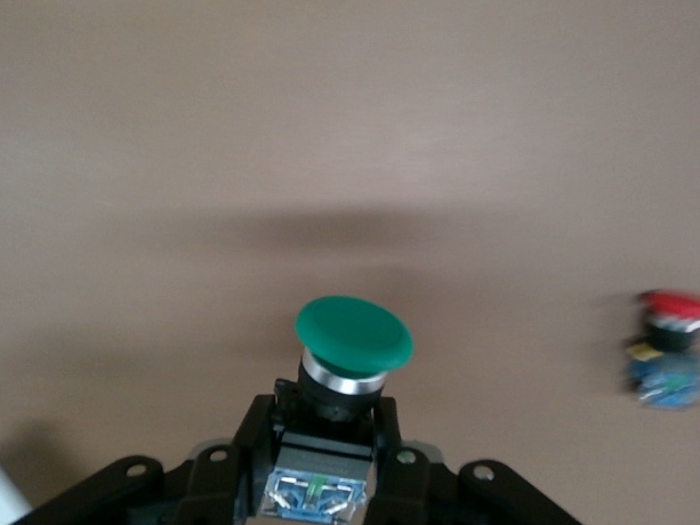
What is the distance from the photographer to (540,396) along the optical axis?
1.101 ft

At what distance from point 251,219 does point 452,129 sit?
15.8 centimetres

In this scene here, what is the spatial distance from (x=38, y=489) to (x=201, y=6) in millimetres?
419

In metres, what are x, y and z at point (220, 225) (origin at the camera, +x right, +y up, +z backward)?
(-0.096, 0.028, -0.331)

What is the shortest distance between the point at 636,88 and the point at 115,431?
0.474m

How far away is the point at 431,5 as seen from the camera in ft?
0.961

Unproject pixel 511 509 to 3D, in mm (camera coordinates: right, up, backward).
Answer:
(35, -54, -95)

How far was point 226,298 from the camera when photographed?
1.119 ft

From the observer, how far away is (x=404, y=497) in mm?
98

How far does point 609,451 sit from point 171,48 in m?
0.445

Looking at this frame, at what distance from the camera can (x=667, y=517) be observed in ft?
1.134

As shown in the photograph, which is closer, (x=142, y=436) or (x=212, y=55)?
(x=212, y=55)

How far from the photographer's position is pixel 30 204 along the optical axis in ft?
1.116

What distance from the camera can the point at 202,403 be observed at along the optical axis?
35.9cm

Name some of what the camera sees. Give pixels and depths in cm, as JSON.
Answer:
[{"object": "red-capped button", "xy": [673, 342], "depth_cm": 29.8}, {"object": "green cap", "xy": [353, 336], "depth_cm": 13.7}]

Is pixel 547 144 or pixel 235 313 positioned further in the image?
pixel 235 313

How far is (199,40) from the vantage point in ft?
1.013

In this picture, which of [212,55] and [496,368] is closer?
[212,55]
